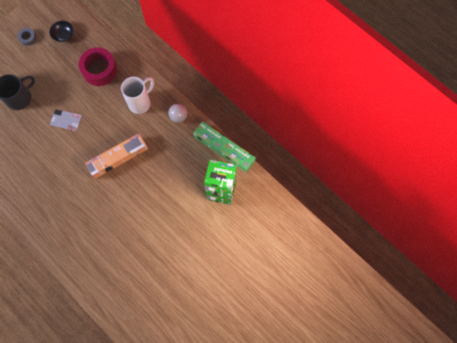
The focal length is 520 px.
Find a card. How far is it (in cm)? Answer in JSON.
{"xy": [65, 120], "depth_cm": 161.5}
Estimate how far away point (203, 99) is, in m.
2.326
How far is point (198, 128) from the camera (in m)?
1.565
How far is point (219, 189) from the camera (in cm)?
138.4
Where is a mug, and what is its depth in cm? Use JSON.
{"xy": [12, 88], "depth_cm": 164.2}
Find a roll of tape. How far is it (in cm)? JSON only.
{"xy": [93, 57], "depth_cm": 165.4}
